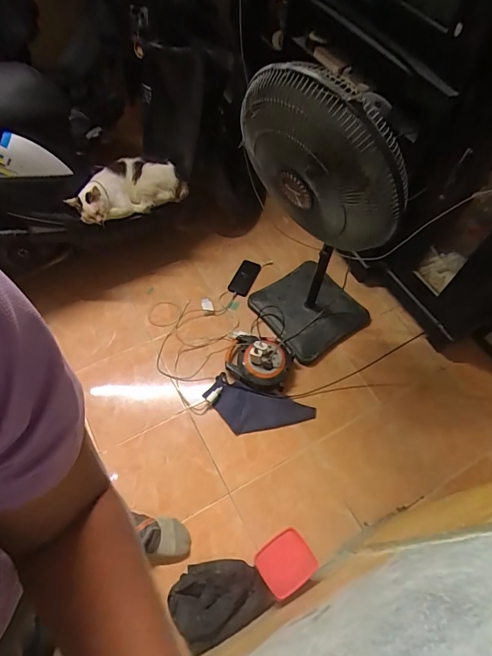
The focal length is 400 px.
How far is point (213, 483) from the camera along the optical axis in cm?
125.8

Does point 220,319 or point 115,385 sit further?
point 220,319

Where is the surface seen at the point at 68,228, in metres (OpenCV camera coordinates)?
(-0.578, -0.324, 1.315)

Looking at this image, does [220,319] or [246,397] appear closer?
[246,397]

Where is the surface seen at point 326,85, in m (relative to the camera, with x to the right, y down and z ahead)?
(0.140, -0.422, 0.703)

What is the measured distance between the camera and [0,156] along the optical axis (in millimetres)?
1068

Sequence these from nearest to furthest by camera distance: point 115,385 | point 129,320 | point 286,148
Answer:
point 286,148 < point 115,385 < point 129,320

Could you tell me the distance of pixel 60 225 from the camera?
4.287 ft

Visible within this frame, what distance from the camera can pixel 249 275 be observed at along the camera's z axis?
1.683m

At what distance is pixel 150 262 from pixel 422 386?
111.0 cm

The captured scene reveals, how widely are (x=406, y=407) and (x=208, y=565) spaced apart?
2.757ft

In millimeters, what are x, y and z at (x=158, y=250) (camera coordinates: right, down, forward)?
(-329, -293, 1517)

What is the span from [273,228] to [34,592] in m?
1.519

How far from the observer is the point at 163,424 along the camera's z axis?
1345 mm

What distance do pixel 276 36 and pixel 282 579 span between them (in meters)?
1.803

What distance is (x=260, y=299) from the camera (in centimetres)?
159.6

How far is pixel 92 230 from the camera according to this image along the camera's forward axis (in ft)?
4.367

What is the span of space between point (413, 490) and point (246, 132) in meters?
1.154

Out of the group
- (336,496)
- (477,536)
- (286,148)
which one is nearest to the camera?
(477,536)

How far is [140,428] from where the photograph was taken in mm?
1338

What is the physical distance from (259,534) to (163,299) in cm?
91.9

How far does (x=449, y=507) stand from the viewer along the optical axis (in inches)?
36.56
